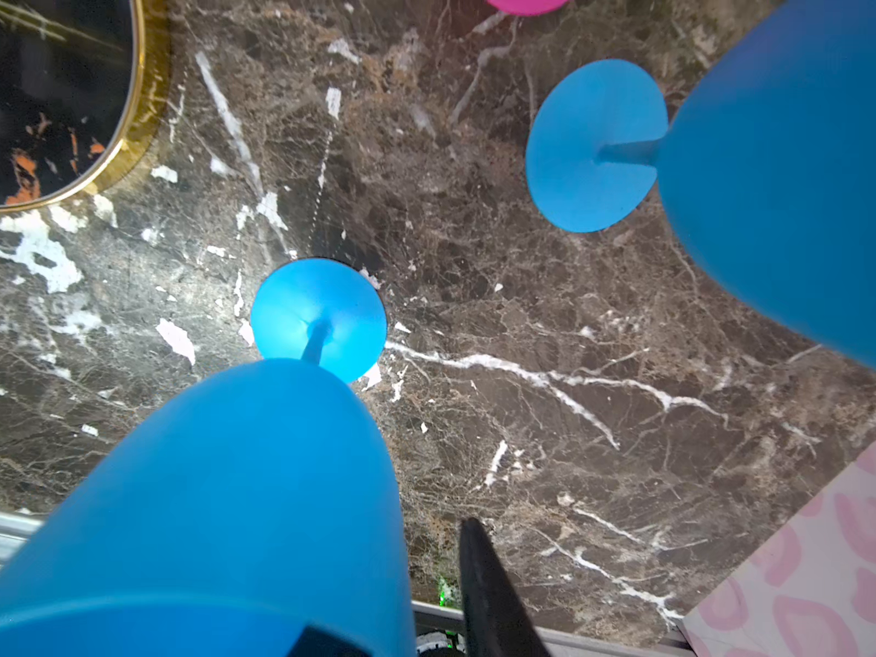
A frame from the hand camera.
Q1. From this vantage point, how far off is the thin blue disc @ (605, 105)?
A1. Roughly 18.0 cm

Q2. Should the arm shift up or down, in the image from its camera, to be aimed at the thin blue disc @ (605, 105)?
A2. Up

Q3. How far left or right should I steer the arm to line up with the thin blue disc @ (605, 105)?
A3. Right: 9.5 cm

